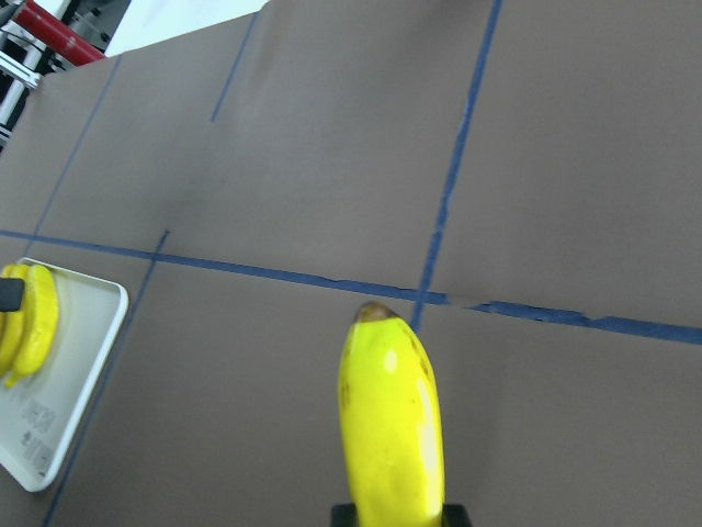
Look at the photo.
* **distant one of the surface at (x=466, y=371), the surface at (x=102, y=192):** The surface at (x=102, y=192).
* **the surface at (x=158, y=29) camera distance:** 1169 mm.
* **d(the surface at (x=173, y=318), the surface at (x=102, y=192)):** 355 mm.
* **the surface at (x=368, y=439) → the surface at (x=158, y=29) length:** 1269 mm.
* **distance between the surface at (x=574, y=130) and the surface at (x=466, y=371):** 209 mm.
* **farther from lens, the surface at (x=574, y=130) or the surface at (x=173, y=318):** The surface at (x=173, y=318).
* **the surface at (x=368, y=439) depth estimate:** 137 mm.
